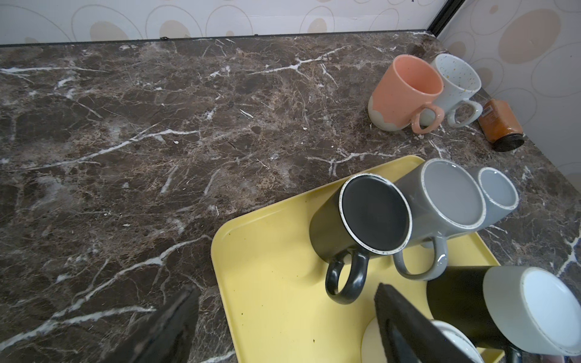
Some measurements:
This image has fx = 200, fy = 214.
> Would at least one of these be false in the camera view: 'the orange mug is left of the gripper', 'the gripper is right of the orange mug'?
Options: yes | no
yes
> Pushing the orange mug from its left side in the image, would it travel toward the middle or the edge of the photo?
Options: the edge | the middle
the edge
